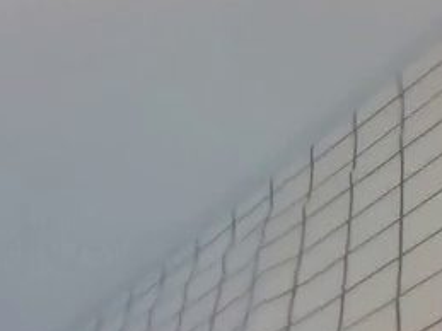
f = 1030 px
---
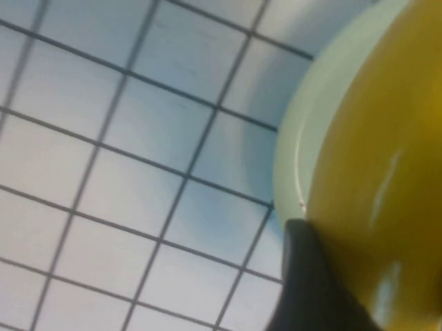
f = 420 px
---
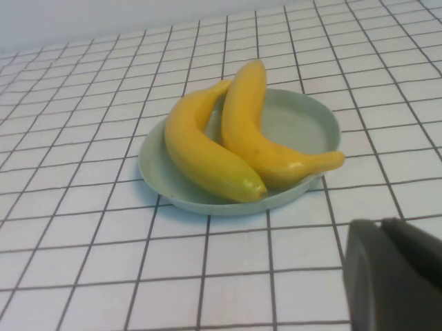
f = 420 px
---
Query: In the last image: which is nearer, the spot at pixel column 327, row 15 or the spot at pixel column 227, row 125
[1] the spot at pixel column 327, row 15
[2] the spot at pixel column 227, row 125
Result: [2] the spot at pixel column 227, row 125
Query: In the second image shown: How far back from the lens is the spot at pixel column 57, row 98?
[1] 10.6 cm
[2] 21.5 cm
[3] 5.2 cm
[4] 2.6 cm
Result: [2] 21.5 cm
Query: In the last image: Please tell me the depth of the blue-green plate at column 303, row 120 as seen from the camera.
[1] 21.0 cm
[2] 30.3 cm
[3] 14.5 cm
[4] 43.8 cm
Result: [4] 43.8 cm
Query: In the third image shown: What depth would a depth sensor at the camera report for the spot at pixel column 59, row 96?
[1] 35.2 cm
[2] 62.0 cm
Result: [2] 62.0 cm
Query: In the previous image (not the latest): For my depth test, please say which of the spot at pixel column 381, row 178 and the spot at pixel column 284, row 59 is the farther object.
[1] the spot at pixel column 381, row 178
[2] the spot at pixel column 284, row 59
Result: [2] the spot at pixel column 284, row 59
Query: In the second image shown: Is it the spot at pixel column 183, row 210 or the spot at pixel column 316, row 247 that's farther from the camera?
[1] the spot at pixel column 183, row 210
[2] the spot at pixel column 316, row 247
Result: [1] the spot at pixel column 183, row 210
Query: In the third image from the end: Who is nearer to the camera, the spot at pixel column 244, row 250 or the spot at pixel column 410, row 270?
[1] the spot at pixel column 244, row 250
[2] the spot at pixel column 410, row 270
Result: [2] the spot at pixel column 410, row 270
